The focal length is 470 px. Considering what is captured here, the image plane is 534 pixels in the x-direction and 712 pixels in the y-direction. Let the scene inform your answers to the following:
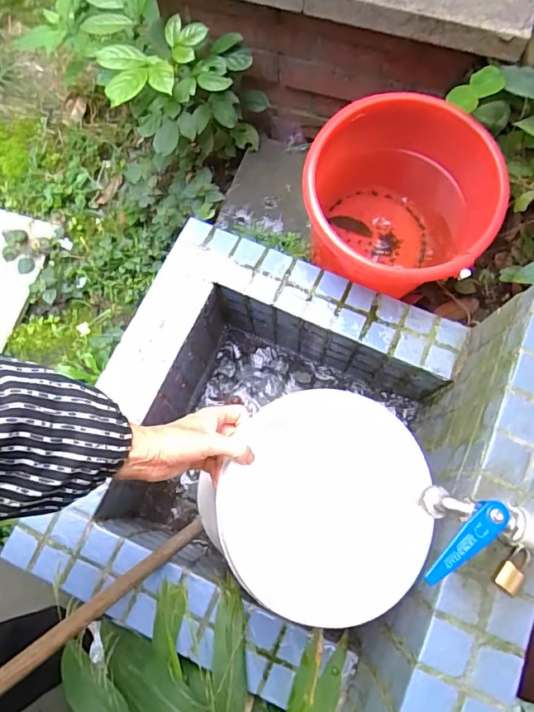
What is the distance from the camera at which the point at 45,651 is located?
48.1cm

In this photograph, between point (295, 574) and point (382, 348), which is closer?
point (295, 574)

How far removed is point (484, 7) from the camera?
0.682 m

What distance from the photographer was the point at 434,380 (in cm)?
75.3

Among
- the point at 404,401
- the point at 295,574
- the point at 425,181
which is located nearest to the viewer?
the point at 295,574

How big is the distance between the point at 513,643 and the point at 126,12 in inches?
41.36

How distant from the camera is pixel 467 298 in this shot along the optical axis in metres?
0.896

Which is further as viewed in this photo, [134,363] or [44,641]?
[134,363]

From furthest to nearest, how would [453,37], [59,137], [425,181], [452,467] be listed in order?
[59,137] → [425,181] → [453,37] → [452,467]

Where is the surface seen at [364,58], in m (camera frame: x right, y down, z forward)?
(0.171, -0.525, 0.824)

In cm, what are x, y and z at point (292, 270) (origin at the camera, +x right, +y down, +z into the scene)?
(4.2, -14.1, 77.2)

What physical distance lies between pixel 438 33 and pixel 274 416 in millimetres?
626

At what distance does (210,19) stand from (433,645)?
97.6 cm

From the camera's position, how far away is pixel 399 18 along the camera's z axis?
2.272 ft

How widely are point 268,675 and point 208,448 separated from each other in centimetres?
37.5

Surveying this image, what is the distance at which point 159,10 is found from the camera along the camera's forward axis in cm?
83.8

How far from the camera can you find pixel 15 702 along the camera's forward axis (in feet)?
2.046

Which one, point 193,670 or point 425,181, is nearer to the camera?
point 193,670

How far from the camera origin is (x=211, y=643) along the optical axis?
613mm

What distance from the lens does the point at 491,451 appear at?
0.502 m

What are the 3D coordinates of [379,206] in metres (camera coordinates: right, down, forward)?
(0.213, -0.285, 0.890)

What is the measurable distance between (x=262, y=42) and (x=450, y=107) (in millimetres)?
369

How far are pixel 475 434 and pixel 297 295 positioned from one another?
0.348 m
